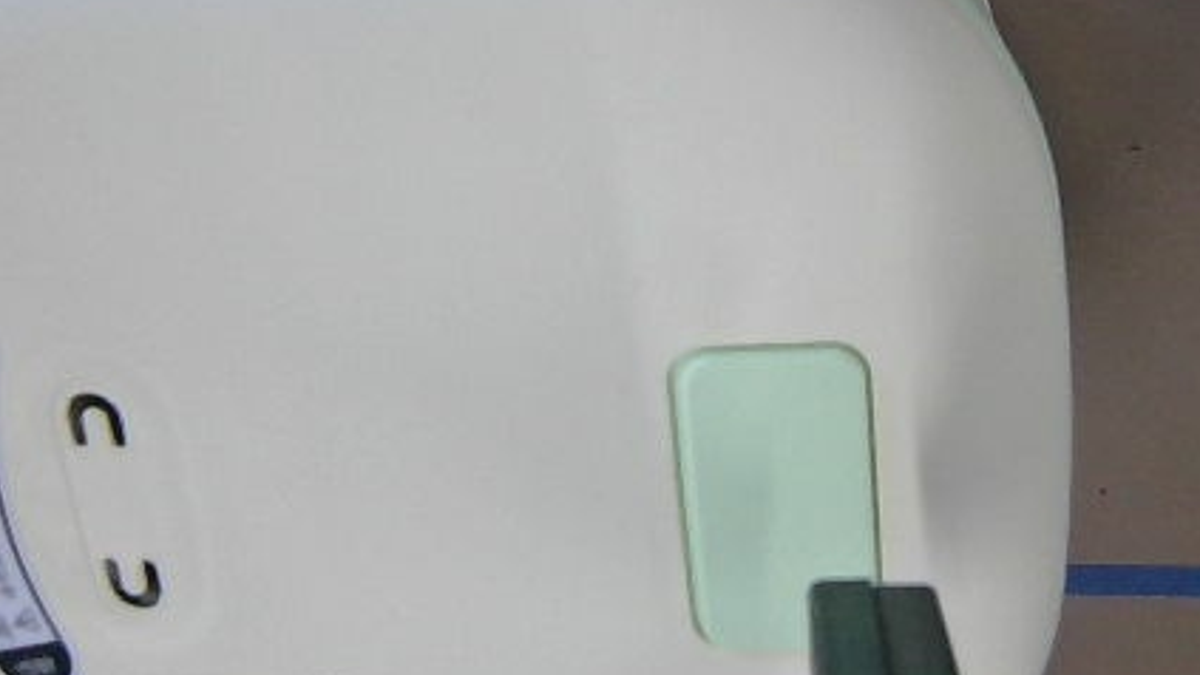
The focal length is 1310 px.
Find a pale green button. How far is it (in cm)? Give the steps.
Location: (773, 418)
Opposite edges: (682, 503), (875, 493)
Span in pixels = √((875 − 682)² + (503 − 493)²) = 193 px
Real span ≈ 2.5 cm
Distance from the camera = focal length × real span / span in pixels = 1310 × 2.5 / 193 = 17.0 cm
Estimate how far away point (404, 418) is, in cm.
17.2
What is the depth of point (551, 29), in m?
0.158
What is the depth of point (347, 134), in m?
0.162
